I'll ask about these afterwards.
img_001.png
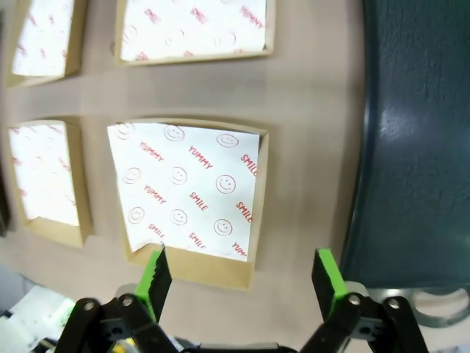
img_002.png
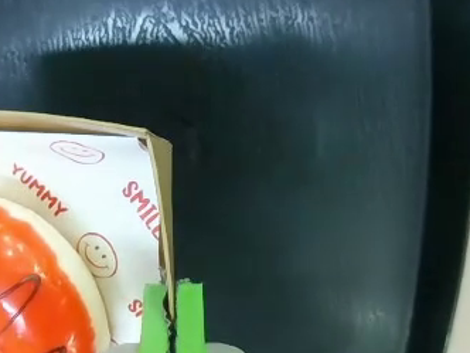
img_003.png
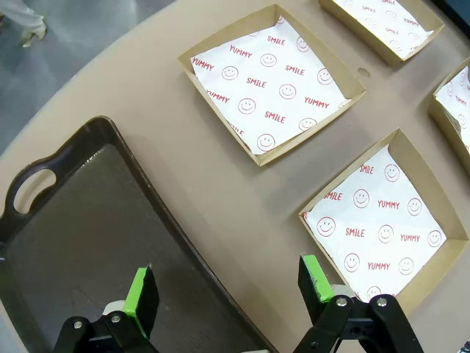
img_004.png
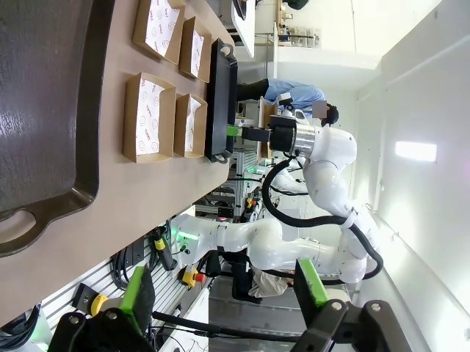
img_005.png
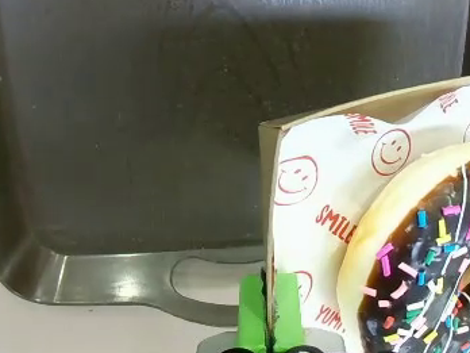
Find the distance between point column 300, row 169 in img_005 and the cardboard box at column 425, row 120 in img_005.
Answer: Roughly 5.0cm
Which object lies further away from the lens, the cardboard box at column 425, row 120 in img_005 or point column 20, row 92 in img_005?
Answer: Point column 20, row 92 in img_005
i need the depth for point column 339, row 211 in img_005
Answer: Roughly 16.0cm
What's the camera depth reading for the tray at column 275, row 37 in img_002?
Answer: Roughly 24.7cm
